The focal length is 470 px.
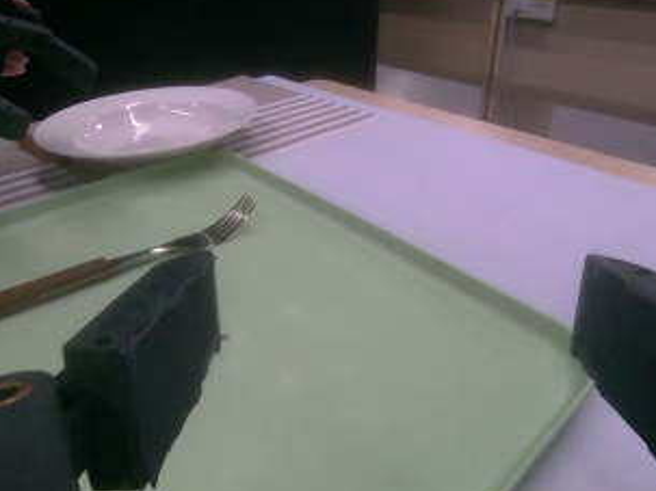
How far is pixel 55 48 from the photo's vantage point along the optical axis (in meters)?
0.351

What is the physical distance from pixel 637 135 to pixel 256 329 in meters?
1.435

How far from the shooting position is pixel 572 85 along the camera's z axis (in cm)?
136.8

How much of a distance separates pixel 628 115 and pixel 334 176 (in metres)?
1.253

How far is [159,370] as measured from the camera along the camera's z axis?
0.072m

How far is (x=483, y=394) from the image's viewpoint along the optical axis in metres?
0.228

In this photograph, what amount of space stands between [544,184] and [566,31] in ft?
3.882

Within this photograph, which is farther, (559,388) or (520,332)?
(520,332)

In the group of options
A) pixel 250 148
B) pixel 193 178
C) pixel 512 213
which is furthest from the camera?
pixel 250 148

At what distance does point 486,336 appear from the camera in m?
0.259

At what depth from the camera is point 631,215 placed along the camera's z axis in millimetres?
363

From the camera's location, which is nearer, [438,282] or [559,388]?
[559,388]

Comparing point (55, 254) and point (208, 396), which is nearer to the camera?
point (208, 396)

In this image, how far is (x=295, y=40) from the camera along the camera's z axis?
0.985 m

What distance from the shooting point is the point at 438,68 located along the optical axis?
5.437 feet

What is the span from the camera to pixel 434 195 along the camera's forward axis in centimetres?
39.9

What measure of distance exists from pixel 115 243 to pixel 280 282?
0.435 ft

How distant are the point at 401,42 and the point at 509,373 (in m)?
1.703

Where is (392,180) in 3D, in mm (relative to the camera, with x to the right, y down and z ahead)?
(59, -59, 423)

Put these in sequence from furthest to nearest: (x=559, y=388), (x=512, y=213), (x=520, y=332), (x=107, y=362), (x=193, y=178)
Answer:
1. (x=193, y=178)
2. (x=512, y=213)
3. (x=520, y=332)
4. (x=559, y=388)
5. (x=107, y=362)

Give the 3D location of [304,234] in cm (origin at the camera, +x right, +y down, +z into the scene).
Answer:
(-1.7, -0.8, 34.8)

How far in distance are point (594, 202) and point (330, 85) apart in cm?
45.9

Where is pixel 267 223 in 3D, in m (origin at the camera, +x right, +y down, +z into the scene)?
(-0.046, -0.017, 0.363)
